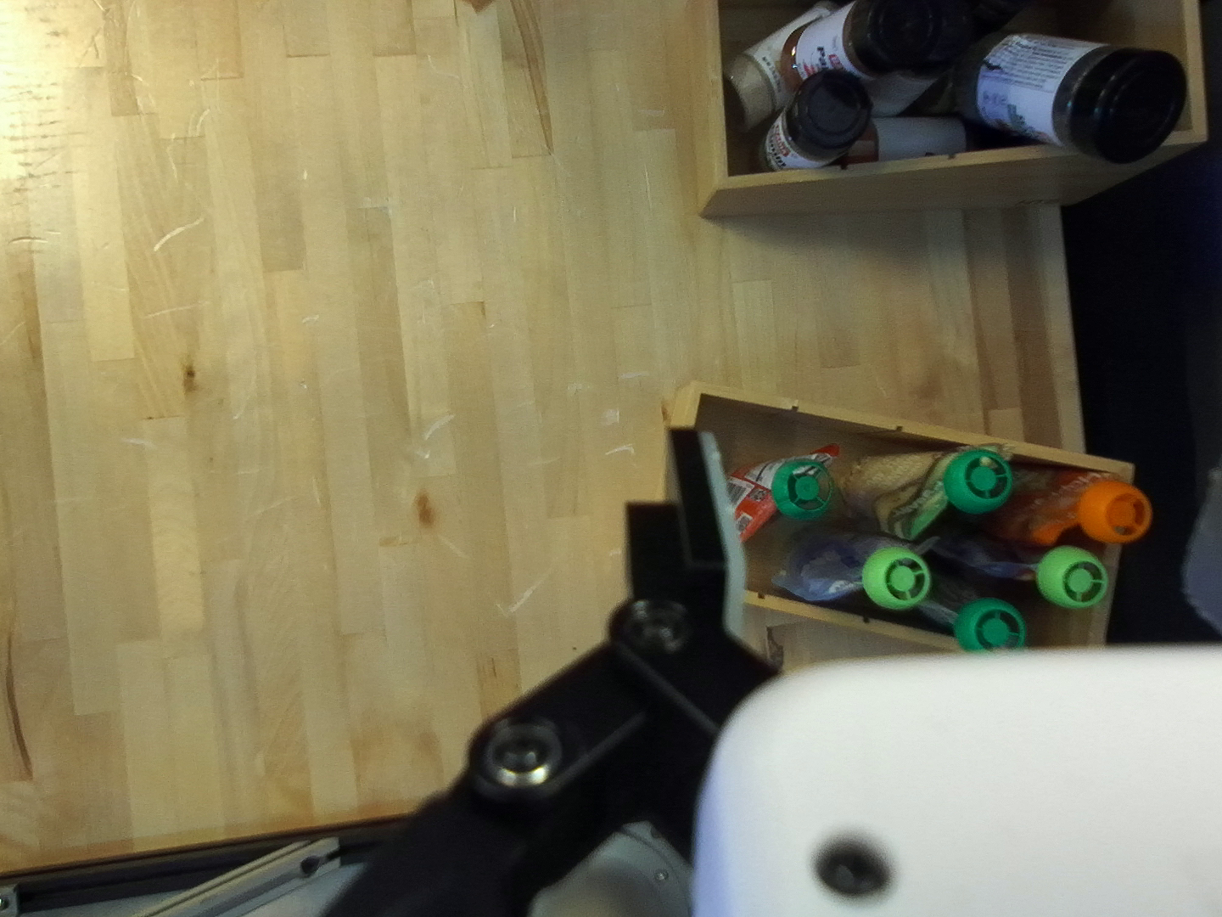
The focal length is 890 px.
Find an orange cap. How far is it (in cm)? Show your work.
Location: (1114, 508)
Edge pixels: (1077, 511), (1151, 511)
Apparent size = 1151 - 1077 = 74 px
Physical size ≈ 3.6 cm
Depth = focal length · physical size / apparent size = 890 · 3.6 / 74 = 43.3 cm
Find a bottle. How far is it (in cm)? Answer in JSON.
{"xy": [1086, 97], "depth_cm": 45.4}
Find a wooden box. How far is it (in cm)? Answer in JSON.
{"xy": [764, 424], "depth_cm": 60.4}
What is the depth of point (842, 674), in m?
0.093
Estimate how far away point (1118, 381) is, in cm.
76.6
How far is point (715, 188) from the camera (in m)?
0.551
